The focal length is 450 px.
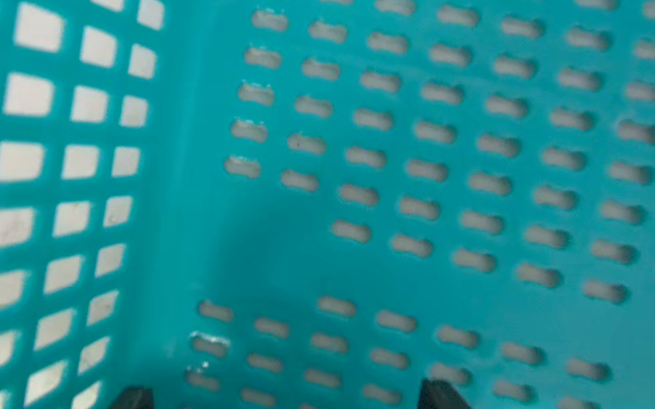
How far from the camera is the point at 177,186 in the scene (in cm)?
11.8

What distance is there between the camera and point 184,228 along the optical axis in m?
0.119

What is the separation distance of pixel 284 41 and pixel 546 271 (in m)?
0.084

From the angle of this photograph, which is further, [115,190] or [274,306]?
[274,306]

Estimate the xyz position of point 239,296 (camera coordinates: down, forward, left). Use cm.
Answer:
(2.2, 12.2, 2.4)

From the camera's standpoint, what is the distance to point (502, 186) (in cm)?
11.8

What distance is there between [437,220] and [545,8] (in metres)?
0.055

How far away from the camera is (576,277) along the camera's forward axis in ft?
0.394

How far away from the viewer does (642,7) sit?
11.1 cm

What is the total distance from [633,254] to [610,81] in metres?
0.039

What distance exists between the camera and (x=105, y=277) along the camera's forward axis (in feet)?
0.353

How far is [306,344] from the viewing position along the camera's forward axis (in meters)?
0.123

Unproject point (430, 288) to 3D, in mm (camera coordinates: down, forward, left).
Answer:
(19, 121, -25)

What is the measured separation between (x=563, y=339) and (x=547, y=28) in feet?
0.234

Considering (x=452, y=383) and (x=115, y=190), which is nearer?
(x=115, y=190)

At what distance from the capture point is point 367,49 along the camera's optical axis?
11.3 centimetres

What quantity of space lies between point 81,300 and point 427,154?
0.292 feet

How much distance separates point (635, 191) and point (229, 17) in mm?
108

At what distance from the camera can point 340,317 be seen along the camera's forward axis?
122 millimetres

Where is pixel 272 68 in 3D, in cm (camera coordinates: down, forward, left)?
(-3.3, 11.3, 1.5)
